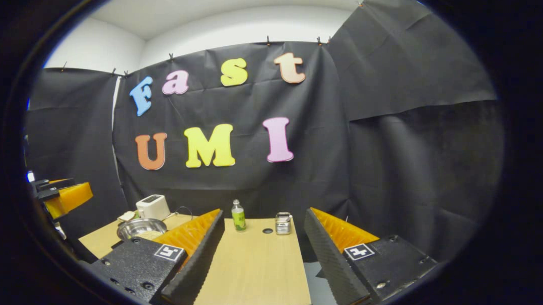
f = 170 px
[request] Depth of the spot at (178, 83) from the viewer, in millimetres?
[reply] Approx. 980 mm
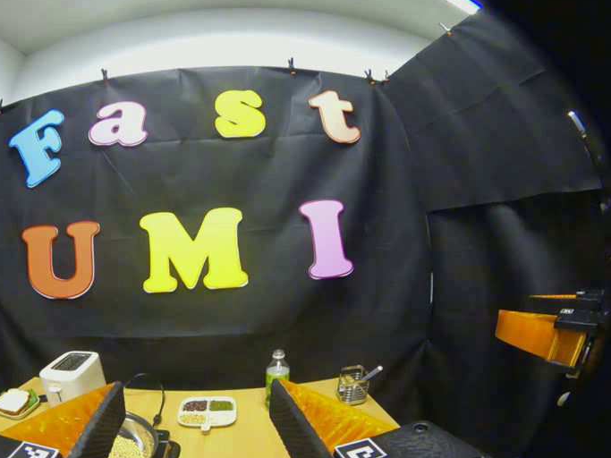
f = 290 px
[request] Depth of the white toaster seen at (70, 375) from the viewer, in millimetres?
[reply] Approx. 412 mm
